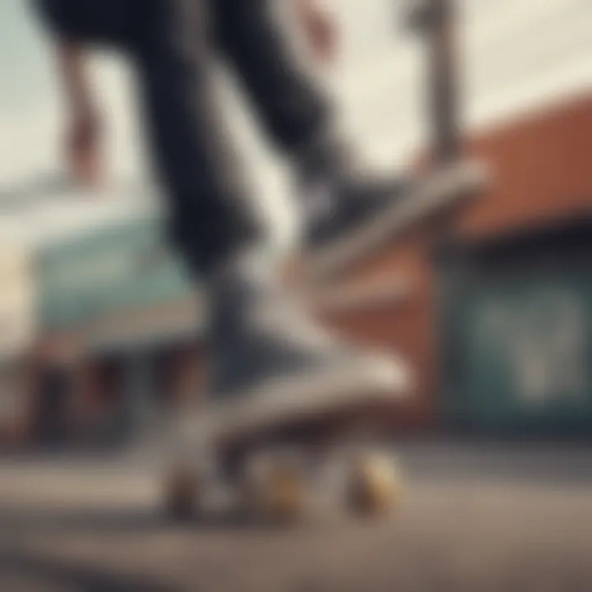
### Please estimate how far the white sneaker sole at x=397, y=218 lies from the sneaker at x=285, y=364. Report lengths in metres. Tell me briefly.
That's roughly 0.23 m.

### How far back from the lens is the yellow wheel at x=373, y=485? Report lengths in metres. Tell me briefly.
Depth: 1.87 m.

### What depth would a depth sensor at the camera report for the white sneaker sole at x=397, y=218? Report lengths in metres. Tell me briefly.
Somewhere near 1.81 m.

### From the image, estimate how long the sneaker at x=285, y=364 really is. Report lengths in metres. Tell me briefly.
It's 0.24 m long.

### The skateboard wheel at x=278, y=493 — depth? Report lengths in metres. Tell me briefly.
1.94 m from the camera.

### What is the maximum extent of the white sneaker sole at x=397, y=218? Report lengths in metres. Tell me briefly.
Somewhere around 0.25 m.

